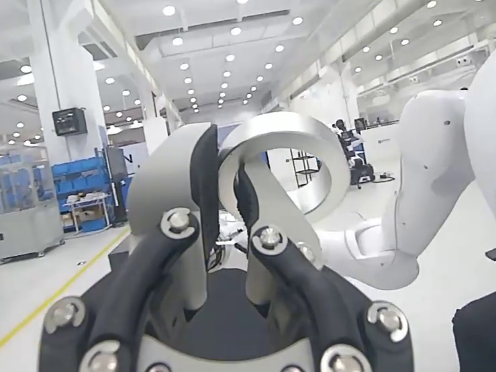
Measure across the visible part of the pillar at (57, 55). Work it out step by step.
True size ≈ 106.2 cm
Endpoints: (30, 59), (88, 52)
Size in pixels = √((88 − 30)² + (59 − 52)²) = 58 px
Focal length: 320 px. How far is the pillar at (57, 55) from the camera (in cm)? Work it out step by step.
Distance from the camera = focal length × true size / size in pixels = 320 × 106.2 / 58 = 585.9 cm
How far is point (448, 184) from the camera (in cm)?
44.7
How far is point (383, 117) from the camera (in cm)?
820.1
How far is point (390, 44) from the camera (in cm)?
803.0
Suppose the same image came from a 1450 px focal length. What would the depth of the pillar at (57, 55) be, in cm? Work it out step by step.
Distance from the camera = focal length × true size / size in pixels = 1450 × 106.2 / 58 = 2655.0 cm
